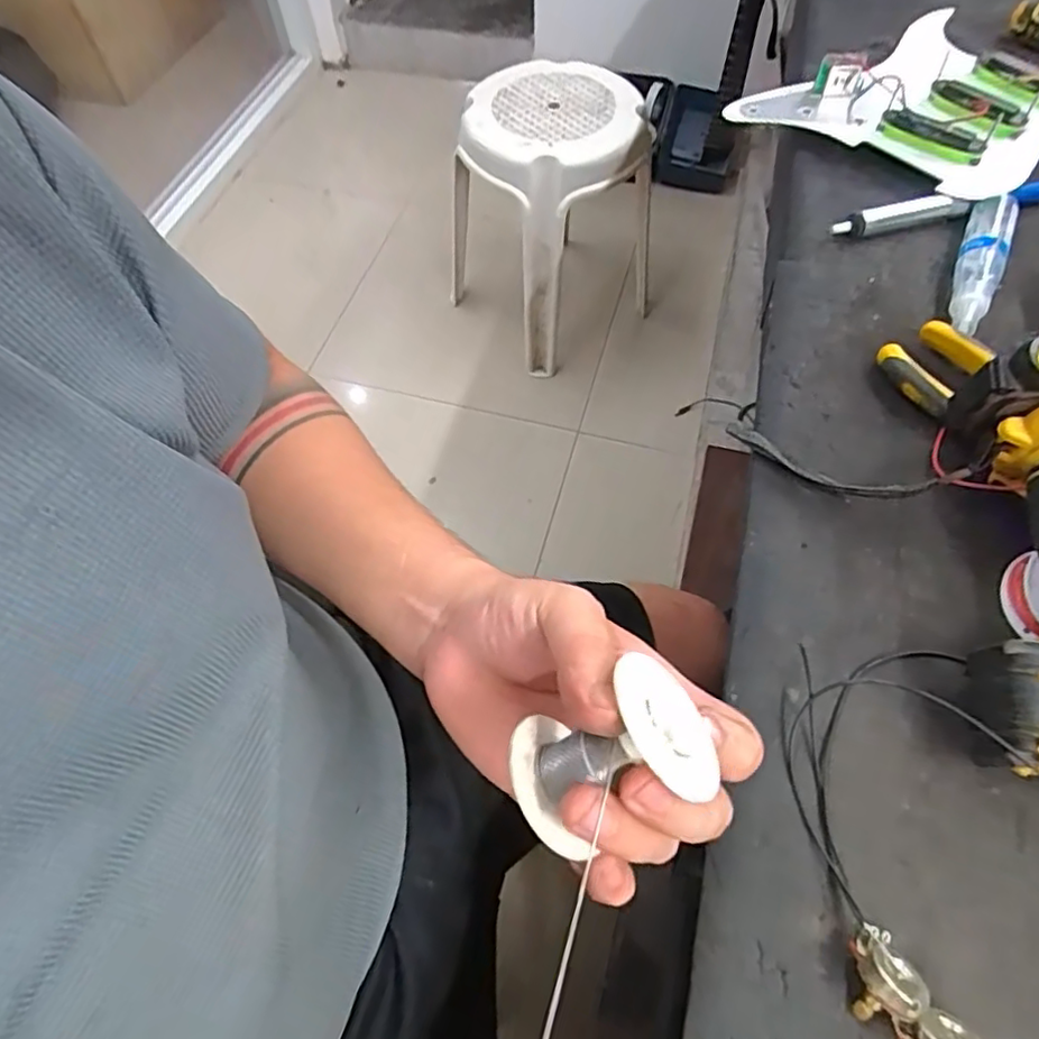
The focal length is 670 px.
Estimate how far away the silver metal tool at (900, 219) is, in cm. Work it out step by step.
Opposite edges: (829, 231), (969, 201)
Actual size across the line of sight ≈ 10.7 cm
Apparent size = sqrt((969 - 829)^2 + (231 - 201)^2) = 143 px
Depth = focal length * actual size / apparent size = 670 * 10.7 / 143 = 50.1 cm
